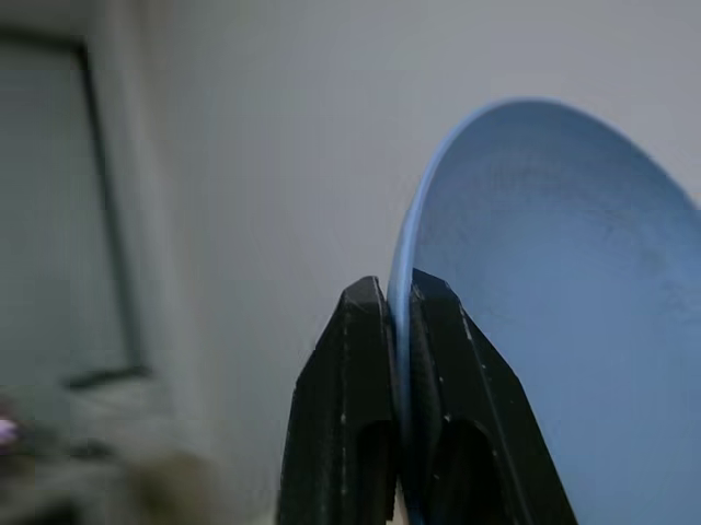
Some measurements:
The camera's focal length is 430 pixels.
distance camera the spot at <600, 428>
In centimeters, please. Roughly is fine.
It's roughly 14 centimeters from the lens.

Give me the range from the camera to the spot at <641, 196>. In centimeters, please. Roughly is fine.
Around 17 centimeters.

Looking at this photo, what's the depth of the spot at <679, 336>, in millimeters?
I'd say 169 millimeters.

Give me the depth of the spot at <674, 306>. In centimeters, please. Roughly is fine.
Approximately 17 centimeters.

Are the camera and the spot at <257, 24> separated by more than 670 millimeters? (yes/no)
Yes

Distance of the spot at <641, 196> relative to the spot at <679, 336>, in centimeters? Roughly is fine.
roughly 6 centimeters

